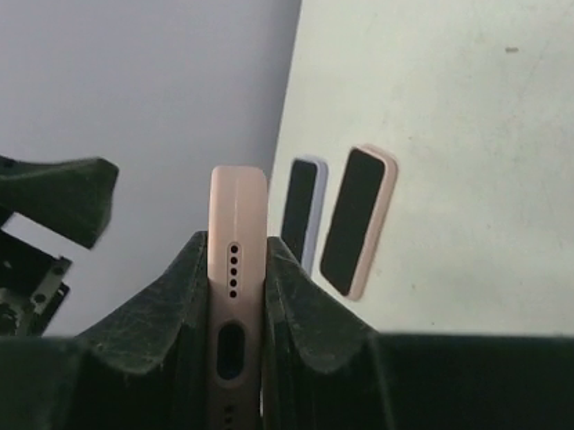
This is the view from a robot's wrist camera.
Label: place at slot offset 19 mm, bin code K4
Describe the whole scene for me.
Dark gripper parts fill the bottom of the view, with a pale pinkish object upright between them. Beyond it, two flat objects with dark faces, one edged in pink and one in pale lavender, lie side by side on a whitish surface. A plain grey area and another dark part are on the left.

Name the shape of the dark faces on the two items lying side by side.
Rectangular

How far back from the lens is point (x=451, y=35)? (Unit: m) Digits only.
0.465

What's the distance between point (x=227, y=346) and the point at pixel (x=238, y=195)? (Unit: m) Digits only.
0.032

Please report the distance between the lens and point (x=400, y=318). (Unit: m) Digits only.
0.498

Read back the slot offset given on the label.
19 mm

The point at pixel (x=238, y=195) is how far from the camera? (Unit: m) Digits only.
0.119

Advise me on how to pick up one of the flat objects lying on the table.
Grip it gently by its two long edges so the dark face doesn't get scratched.

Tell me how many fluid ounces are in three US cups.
Three US cups equal 24 US fluid ounces.

